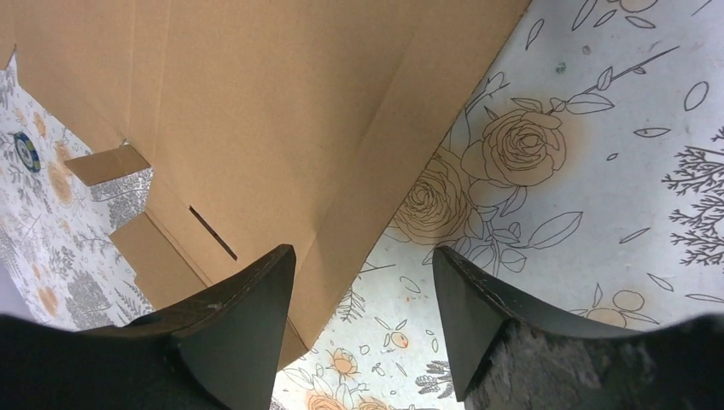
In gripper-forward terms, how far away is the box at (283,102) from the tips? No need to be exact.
About 6 cm.
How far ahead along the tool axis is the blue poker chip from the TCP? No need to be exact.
About 19 cm.
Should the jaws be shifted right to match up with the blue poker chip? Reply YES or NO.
NO.
